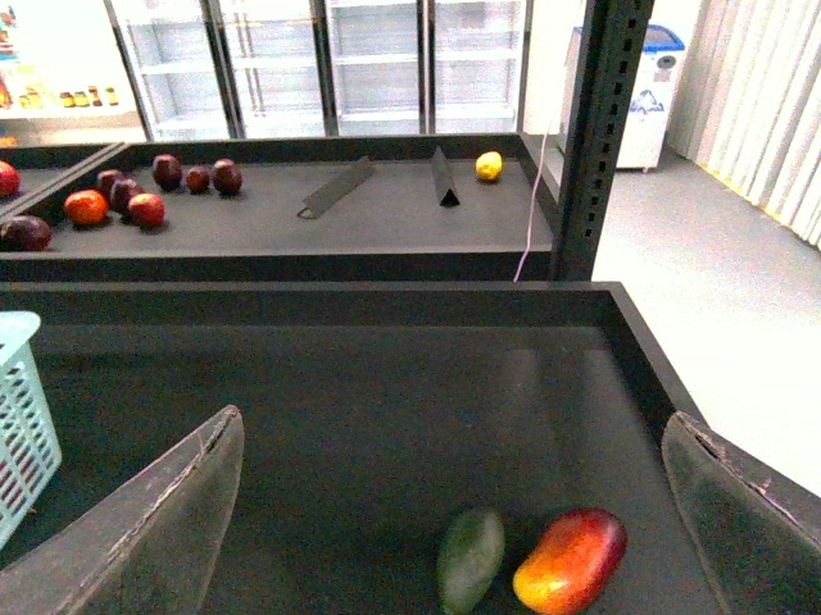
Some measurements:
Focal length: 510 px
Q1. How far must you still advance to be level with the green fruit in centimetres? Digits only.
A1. 20.1

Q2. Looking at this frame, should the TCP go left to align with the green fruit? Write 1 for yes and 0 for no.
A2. 0

